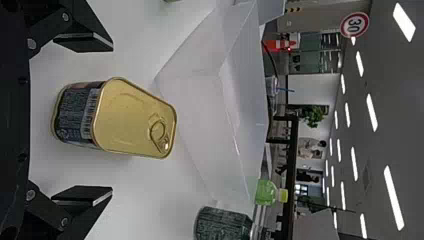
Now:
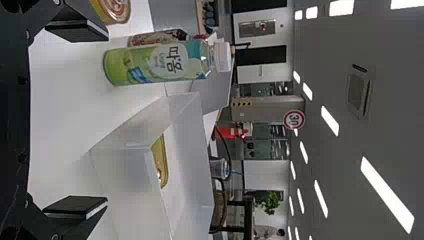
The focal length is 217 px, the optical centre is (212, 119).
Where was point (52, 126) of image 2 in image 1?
[119, 56]
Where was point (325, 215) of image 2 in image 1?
[374, 129]
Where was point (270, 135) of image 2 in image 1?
[320, 46]
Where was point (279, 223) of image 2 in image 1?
[321, 135]
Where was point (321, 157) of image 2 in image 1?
[381, 68]
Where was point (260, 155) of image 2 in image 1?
[307, 69]
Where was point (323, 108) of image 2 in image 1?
[397, 6]
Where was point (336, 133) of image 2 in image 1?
[409, 38]
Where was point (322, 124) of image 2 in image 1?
[394, 28]
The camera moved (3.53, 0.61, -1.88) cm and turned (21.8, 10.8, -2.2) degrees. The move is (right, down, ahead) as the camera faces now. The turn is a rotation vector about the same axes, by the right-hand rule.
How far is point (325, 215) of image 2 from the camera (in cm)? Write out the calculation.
In image 1: (374, 129)
Lens distortion: small
With the camera's turn undone = (374, 129) rotated by (-21.8, -10.8, 2.2) degrees = (327, 217)
Shift in x = 327 - 325 = 2 px, too small to triangulate
Estimated depth ≈ 541.3 cm
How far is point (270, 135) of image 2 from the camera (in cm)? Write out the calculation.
In image 1: (320, 46)
Lens distortion: small
With the camera's turn undone = (320, 46) rotated by (-21.8, -10.8, 2.2) degrees = (270, 136)
Shift in y = 136 - 135 = 1 px, too small to triangulate
Estimated depth ≈ 897.6 cm
